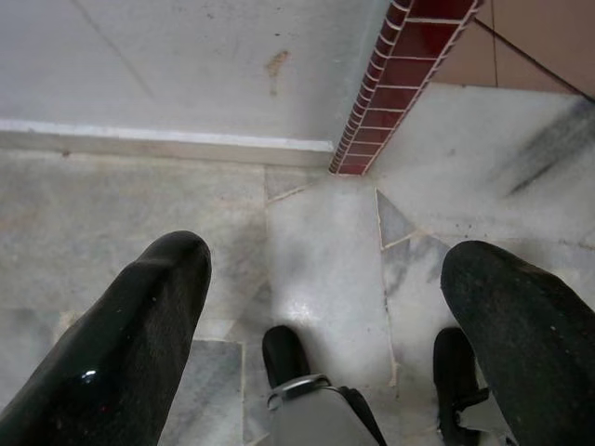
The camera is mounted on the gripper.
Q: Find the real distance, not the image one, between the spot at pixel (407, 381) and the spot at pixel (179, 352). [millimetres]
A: About 655 millimetres.
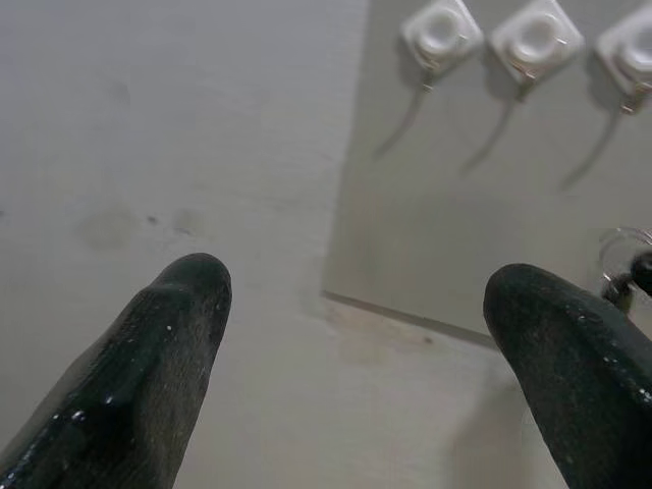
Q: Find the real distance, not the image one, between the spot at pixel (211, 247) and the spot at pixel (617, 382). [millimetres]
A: About 364 millimetres.
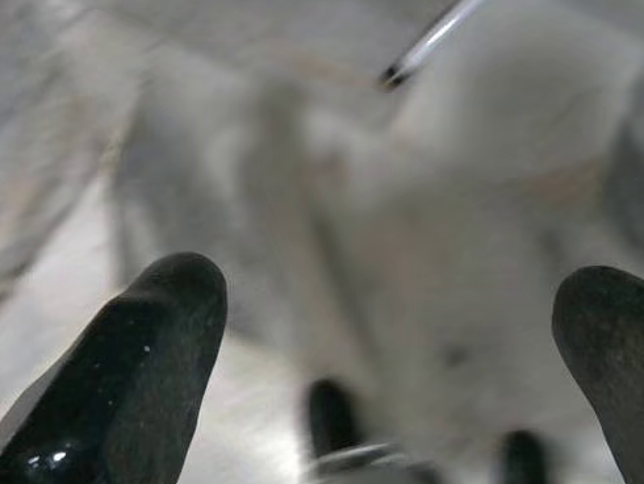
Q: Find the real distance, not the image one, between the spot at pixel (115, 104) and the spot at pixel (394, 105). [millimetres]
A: About 369 millimetres.
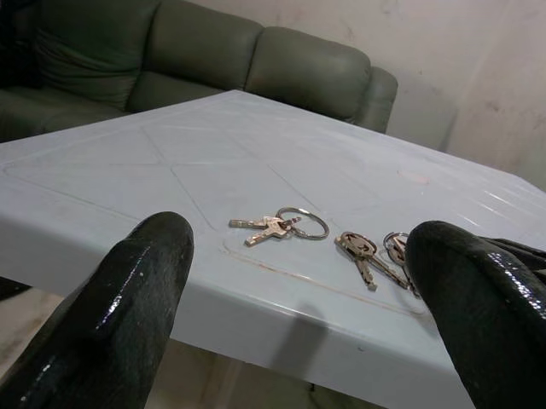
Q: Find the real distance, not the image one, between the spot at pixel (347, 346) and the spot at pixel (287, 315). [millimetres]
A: About 35 millimetres.
